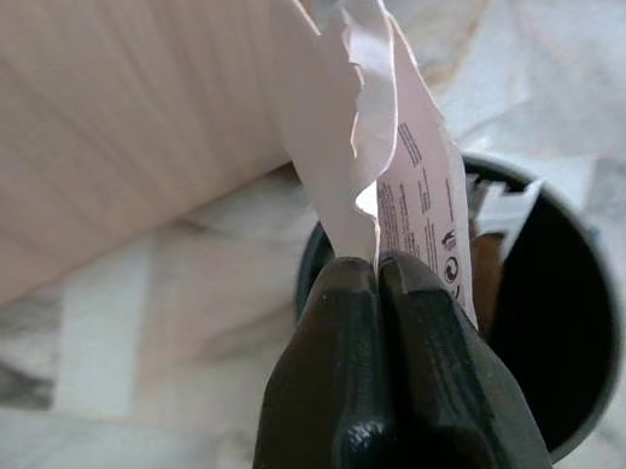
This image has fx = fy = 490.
Prompt: What's nearer the camera in this picture, the spot at (162,377) or the spot at (227,207)?
Response: spot at (162,377)

Prompt: What's nearer the camera in this picture, the spot at (135,188) or the spot at (226,17)?
Response: spot at (226,17)

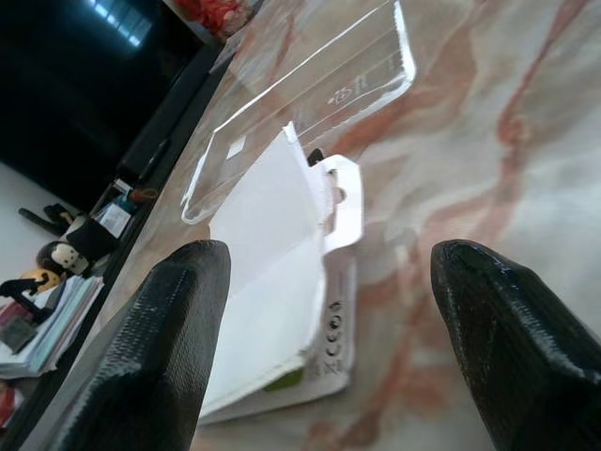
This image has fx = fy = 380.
Prompt: What's nearer the camera in this picture, the spot at (355,274) or the spot at (37,348)?
Response: spot at (355,274)

Prompt: What's nearer the camera in this picture, the spot at (403,425) or the spot at (472,170)?
Response: spot at (403,425)

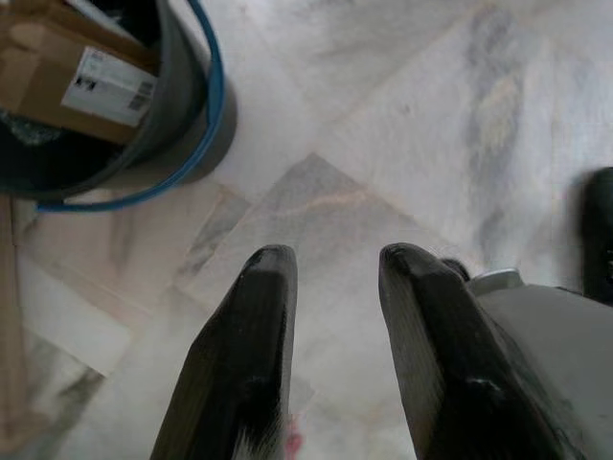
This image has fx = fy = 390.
Prompt: What's nearer the camera in this picture, the spot at (256,142) or the bin at (192,106)?
Response: bin at (192,106)

Prompt: What's nearer the camera in this picture, the spot at (329,135) or the cardboard box at (67,67)?
Response: cardboard box at (67,67)

